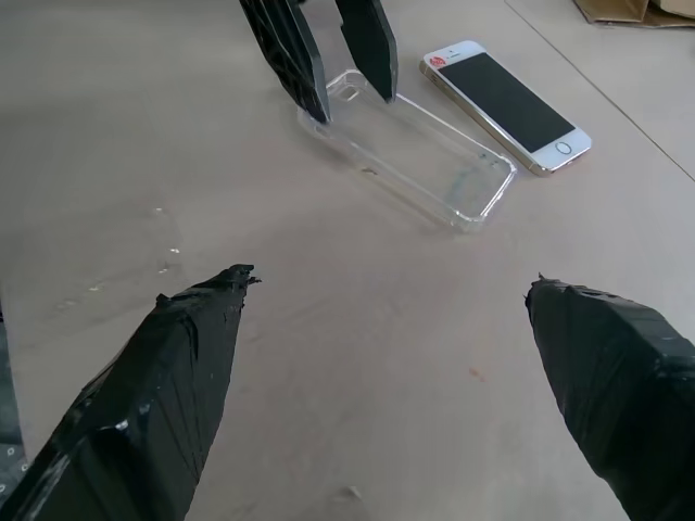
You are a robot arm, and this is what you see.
the spot at pixel (x=593, y=186) distance from lens = 25.3cm.
range to the spot at pixel (x=641, y=458) = 6.5cm.
larger camera distance the spot at pixel (x=535, y=467) or the spot at pixel (x=621, y=317) = The spot at pixel (x=535, y=467).
depth to the spot at pixel (x=647, y=456) = 6.4cm.
depth of the spot at pixel (x=342, y=180) = 23.1cm.
point-to-point distance the spot at pixel (x=647, y=456)–the spot at pixel (x=342, y=180) = 18.8cm.
sensor-to-spot at pixel (x=287, y=47) distance = 18.7cm.
